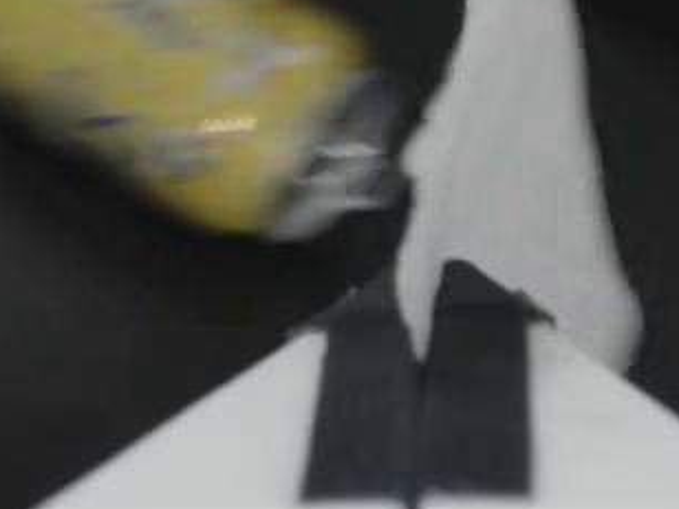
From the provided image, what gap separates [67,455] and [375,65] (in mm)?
164

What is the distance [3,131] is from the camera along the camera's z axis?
420 millimetres

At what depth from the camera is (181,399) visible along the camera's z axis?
1.190ft

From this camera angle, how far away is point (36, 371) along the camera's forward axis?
1.207 feet

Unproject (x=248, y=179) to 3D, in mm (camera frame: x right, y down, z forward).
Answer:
(-23, -19, 363)

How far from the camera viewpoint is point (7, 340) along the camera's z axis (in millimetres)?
374

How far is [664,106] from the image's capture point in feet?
1.455

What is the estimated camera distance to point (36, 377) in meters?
0.366

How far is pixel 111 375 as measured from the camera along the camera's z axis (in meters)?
0.368

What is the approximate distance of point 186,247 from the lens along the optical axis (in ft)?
1.298

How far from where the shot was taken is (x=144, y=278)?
0.388 m

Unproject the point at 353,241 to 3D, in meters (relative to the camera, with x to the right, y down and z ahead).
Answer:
(0.004, -0.004, 0.399)

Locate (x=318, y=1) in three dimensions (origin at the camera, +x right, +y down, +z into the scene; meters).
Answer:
(-0.007, -0.082, 0.462)
